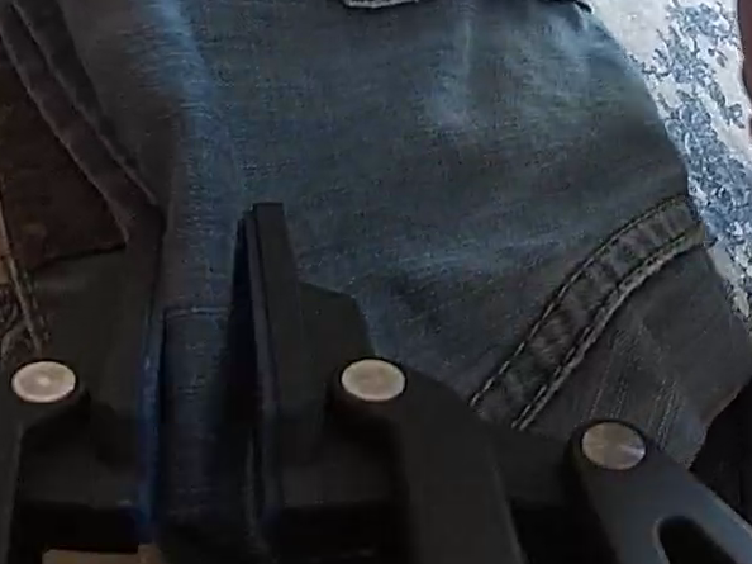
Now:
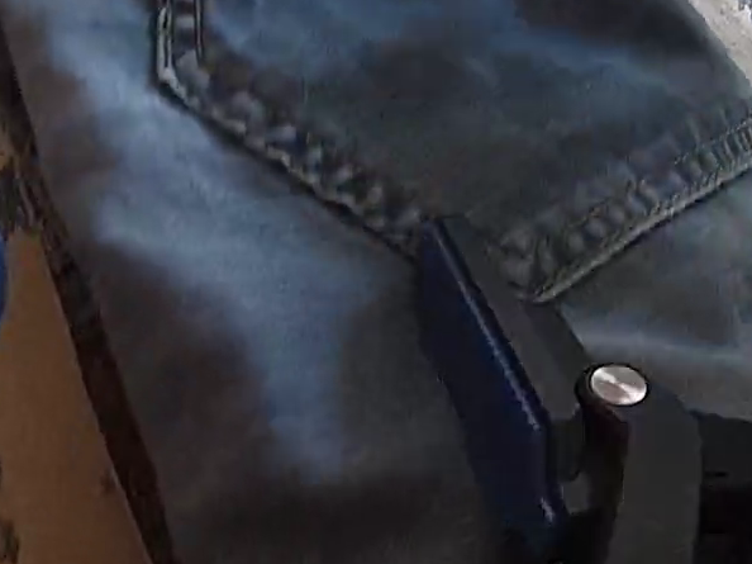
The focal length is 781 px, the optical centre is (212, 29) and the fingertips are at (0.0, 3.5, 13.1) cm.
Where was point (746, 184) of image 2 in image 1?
[549, 8]
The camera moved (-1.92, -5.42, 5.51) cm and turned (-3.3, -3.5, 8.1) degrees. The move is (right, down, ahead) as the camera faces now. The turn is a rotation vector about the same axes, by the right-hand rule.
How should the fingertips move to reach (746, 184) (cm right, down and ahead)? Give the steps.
Match in image 1: (549, 8)
Lens distortion: too large to triangulate
Depth by eye ≈ 11.9 cm
Right of the camera ≈ 10.0 cm
Down from the camera ≈ 2.9 cm
Offset = (right, down, depth) − fingertips = (10.0, 2.9, 11.9) − (0.0, 3.5, 13.1) = (10.0, -0.6, -1.2) cm
Would the fingertips close on that exact spot? no
